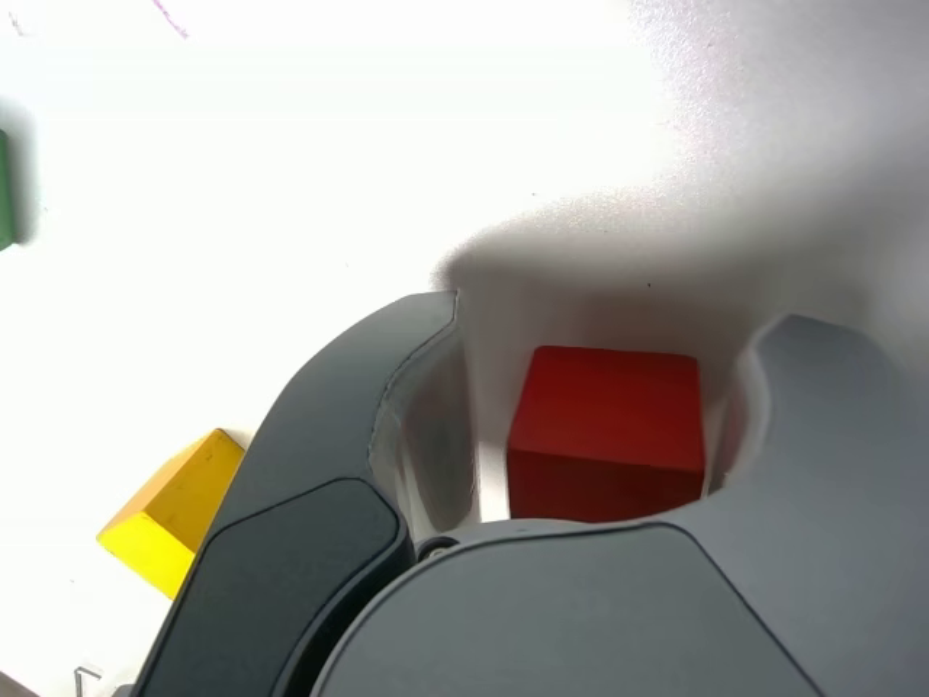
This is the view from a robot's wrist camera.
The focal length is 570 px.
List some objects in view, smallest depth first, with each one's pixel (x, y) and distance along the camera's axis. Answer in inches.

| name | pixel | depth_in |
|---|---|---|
| red cube | [597, 436] | 4.5 |
| yellow block | [158, 533] | 7.1 |

